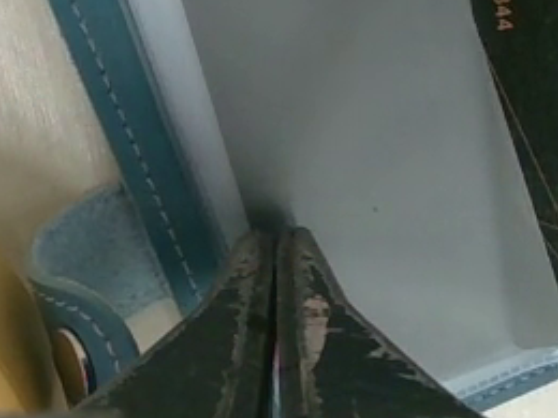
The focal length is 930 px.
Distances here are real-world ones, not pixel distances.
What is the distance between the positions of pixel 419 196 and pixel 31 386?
0.217 ft

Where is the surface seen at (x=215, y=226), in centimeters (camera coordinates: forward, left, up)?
(14.5, 1.0, -0.2)

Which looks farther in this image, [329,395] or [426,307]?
[426,307]

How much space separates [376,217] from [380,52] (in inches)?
1.02

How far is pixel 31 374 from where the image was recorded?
0.116 metres

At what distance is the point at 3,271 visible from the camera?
0.414ft

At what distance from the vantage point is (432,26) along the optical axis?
0.143 m

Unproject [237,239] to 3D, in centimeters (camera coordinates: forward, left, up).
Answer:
(14.5, 0.6, -0.4)

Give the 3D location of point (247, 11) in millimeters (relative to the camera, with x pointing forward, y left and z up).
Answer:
(137, 5, 30)

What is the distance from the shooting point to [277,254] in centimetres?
13.4

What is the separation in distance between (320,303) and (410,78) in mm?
49

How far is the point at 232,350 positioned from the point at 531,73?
7.8 centimetres

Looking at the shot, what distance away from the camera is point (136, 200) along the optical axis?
0.146 metres

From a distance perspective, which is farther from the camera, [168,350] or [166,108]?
[166,108]

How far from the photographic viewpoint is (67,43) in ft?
0.457

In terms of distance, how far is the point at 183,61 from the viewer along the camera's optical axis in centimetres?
13.7

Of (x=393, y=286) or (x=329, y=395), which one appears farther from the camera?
(x=393, y=286)

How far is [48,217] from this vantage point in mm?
151

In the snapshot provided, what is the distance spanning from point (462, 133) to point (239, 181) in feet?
0.120

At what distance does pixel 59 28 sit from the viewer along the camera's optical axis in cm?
13.9
